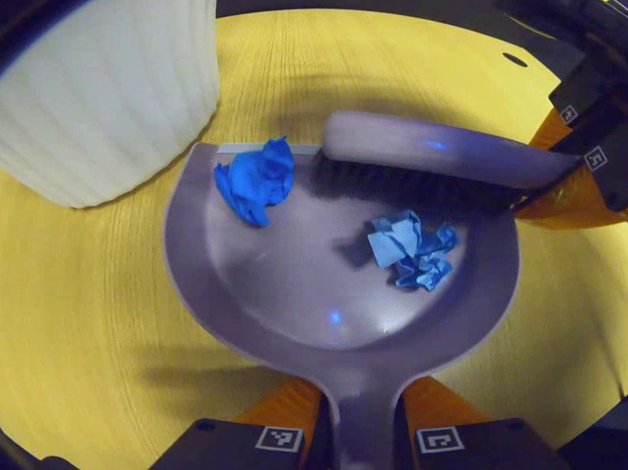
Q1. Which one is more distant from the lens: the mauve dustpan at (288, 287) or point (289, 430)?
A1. The mauve dustpan at (288, 287)

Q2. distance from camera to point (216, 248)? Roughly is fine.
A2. 0.16m

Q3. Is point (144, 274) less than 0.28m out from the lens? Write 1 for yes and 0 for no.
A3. 1

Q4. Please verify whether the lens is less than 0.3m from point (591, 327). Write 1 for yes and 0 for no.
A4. 1

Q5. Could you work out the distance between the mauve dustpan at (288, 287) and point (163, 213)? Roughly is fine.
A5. 0.10m

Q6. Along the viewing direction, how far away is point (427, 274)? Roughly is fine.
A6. 0.14m

